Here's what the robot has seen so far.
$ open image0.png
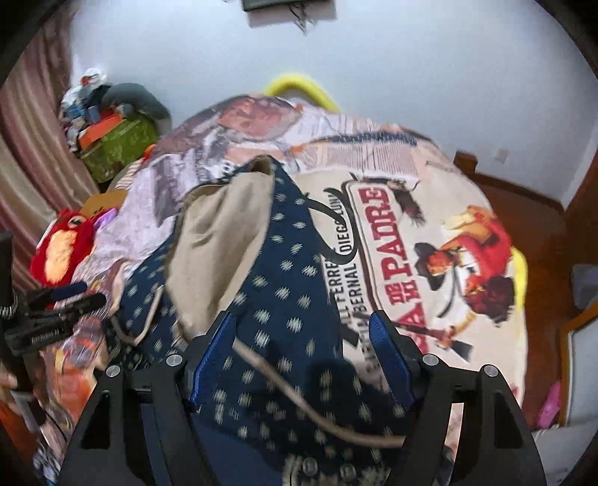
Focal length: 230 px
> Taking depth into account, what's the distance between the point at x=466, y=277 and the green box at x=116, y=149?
Approximately 1.638 m.
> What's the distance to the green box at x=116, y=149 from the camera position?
Approximately 0.946 m.
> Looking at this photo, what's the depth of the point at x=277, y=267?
Approximately 0.208 m.
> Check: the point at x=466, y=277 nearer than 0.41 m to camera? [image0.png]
Yes.
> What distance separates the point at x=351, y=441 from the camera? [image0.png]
Approximately 0.132 m.
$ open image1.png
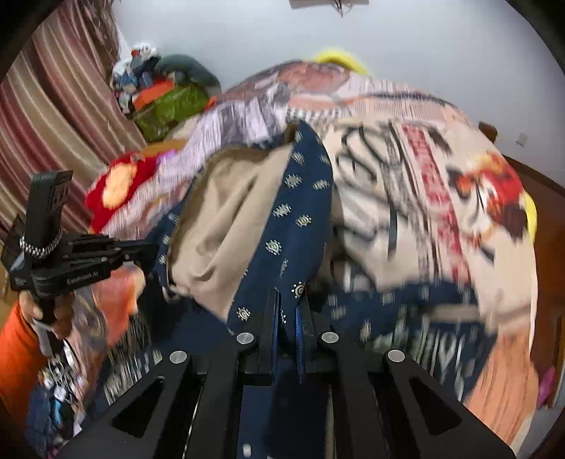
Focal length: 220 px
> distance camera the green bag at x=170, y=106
Approximately 1.126 m.
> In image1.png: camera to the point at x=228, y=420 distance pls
Approximately 0.040 m.
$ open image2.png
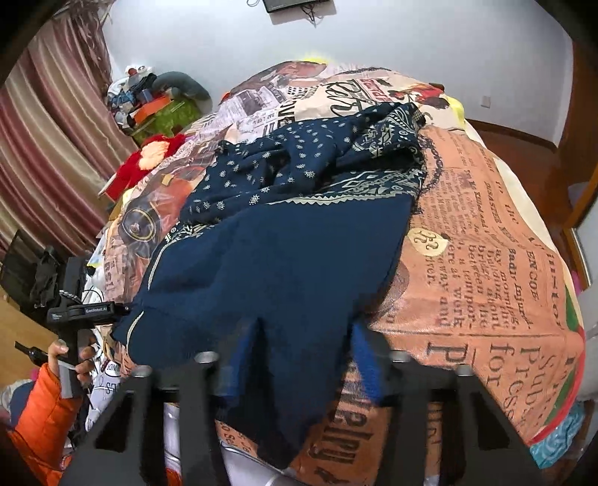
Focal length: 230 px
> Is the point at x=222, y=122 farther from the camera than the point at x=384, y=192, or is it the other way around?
The point at x=222, y=122.
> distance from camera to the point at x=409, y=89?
Approximately 0.443 m.
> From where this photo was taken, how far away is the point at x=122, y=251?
Approximately 0.391 m.
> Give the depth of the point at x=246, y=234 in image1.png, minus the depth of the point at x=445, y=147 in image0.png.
-0.869 m.
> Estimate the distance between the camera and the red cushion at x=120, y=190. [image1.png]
Approximately 0.485 m.
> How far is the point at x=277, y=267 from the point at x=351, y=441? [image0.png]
Approximately 0.168 m.
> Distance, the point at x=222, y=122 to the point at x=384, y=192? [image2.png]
Approximately 0.656 m.
